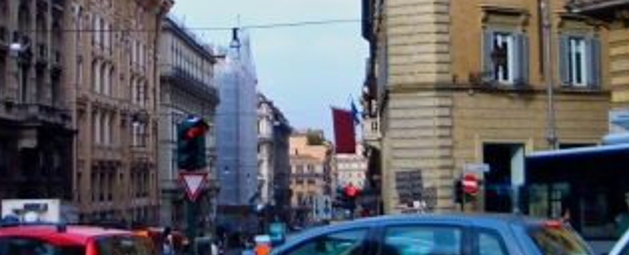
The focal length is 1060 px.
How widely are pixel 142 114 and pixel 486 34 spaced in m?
45.1

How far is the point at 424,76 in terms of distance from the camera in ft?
101

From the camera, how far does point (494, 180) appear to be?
106ft

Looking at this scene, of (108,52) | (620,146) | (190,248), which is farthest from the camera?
(108,52)

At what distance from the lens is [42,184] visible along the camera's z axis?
5317 centimetres

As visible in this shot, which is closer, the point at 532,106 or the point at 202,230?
the point at 532,106

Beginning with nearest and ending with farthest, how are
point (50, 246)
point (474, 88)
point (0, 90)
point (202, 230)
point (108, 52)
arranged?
point (50, 246), point (474, 88), point (0, 90), point (108, 52), point (202, 230)

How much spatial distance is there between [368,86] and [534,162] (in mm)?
55786

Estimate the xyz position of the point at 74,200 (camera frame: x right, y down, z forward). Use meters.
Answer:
(-13.34, 4.04, 58.28)

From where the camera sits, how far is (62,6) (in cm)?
5706

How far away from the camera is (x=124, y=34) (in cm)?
6923

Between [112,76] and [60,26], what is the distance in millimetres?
10444

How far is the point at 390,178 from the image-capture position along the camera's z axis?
112 ft

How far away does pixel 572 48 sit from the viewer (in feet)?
108

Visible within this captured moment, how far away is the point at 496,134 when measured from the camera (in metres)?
31.4

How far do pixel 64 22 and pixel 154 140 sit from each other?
21453 mm

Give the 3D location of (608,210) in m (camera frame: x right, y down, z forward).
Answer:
(4.76, 1.36, 17.87)

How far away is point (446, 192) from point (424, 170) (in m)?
0.88

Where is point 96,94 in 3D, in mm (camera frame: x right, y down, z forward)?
(-13035, -1998, 63061)

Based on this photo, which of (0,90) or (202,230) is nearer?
(0,90)

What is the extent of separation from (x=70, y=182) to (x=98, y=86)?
28.2ft

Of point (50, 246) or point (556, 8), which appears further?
point (556, 8)

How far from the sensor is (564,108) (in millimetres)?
32295
